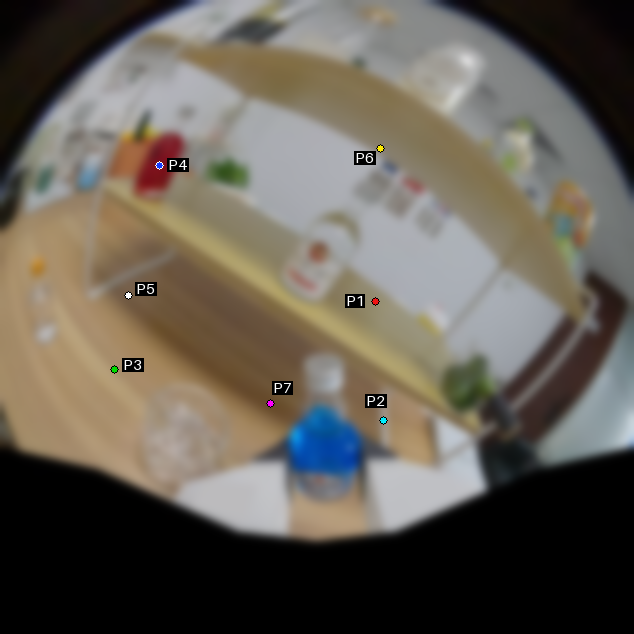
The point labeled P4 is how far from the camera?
Around 153 mm.
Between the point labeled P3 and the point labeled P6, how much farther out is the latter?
Around 42 mm.
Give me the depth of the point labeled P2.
Around 383 mm.
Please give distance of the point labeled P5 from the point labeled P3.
Around 128 mm.
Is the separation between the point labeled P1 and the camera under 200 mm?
No.
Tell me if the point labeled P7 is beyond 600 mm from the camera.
No.
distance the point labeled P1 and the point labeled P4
Around 281 mm.
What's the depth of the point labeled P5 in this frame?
Around 273 mm.
